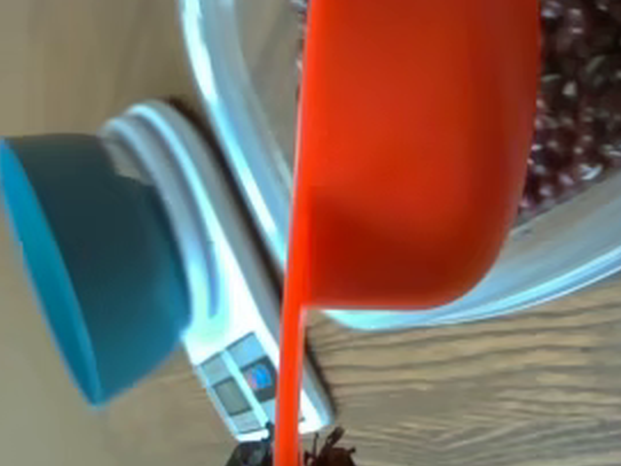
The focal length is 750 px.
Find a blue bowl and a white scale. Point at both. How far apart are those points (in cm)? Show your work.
Blue bowl: at (90, 226), depth ≈ 37.3 cm
White scale: at (156, 143), depth ≈ 41.7 cm
Gap in the image plane ≈ 5.1 cm
Depth gap = 41.7 − 37.3 = 4.4 cm
Total distance = √(gap in the image plane² + depth gap²) = √(5.1² + 4.4²) = 6.7 cm
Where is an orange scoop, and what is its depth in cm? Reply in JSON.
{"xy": [420, 83], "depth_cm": 9.3}
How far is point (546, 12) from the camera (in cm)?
15.2
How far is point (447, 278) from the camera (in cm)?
9.8
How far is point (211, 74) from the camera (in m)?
0.21
